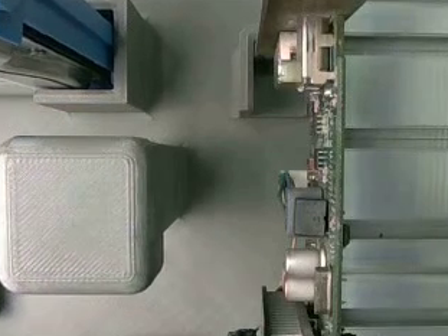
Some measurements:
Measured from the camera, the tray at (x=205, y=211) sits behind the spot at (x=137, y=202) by 141 mm.
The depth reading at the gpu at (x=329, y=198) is 127 mm.
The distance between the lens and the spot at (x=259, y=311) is 244 mm.
